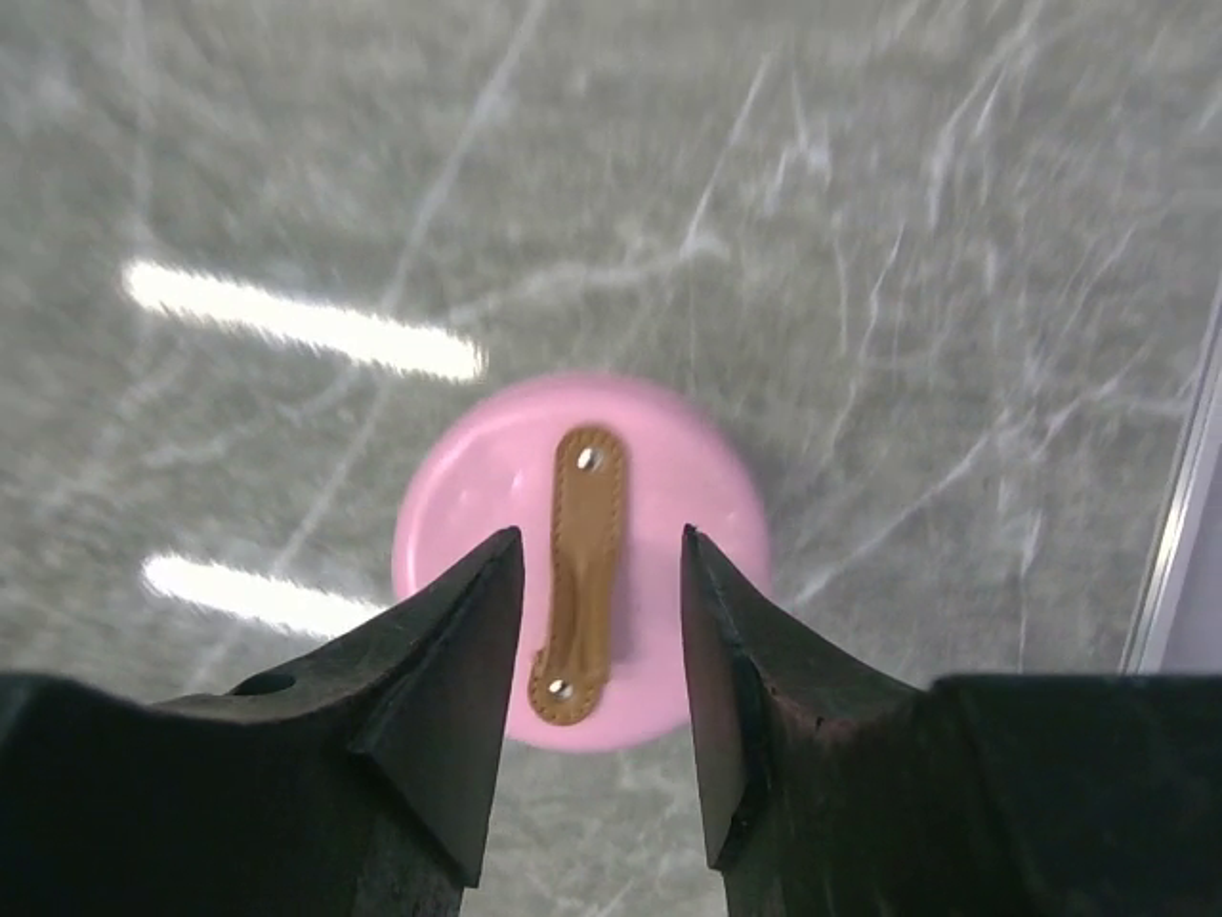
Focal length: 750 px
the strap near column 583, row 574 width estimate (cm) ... 1.8
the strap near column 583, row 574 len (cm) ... 8.2
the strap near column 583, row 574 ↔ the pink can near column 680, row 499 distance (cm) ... 3.3
